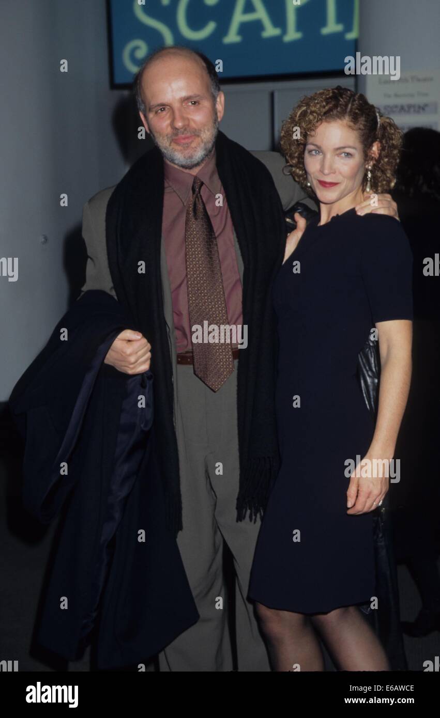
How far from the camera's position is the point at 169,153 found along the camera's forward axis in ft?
6.31

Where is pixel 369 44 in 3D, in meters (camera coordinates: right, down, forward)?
(0.79, -1.66, 3.79)

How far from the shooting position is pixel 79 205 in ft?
18.9

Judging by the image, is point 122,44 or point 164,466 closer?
point 164,466

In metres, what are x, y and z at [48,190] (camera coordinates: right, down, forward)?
(-1.20, -1.19, 5.06)

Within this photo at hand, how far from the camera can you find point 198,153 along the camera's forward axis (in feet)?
6.28

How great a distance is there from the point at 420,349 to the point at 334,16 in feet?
11.9

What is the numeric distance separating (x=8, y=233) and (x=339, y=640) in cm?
371

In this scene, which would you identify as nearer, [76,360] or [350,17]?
[76,360]

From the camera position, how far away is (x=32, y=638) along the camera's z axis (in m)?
2.72

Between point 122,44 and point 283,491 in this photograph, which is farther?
point 122,44

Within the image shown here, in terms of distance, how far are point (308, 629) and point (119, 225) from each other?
3.78 ft

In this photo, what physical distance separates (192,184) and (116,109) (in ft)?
14.7

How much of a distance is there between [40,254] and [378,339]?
3822 mm

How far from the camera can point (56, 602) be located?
193 cm

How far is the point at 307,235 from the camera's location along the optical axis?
186 cm

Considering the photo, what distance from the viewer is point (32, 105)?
479cm

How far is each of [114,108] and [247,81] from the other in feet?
3.95

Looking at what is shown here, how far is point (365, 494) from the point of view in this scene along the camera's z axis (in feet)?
5.38

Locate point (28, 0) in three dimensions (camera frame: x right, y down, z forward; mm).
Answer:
(-1246, -2330, 4684)

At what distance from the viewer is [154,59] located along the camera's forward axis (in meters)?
1.94
